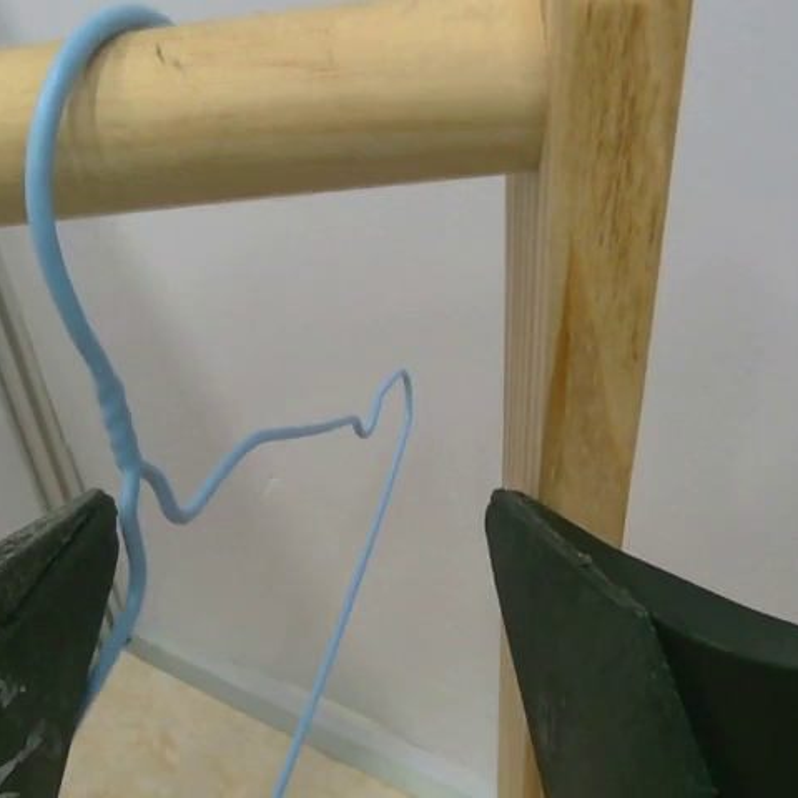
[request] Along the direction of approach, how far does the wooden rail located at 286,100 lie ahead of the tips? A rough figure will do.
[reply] Around 2 cm forward.
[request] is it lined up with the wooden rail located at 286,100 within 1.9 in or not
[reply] no
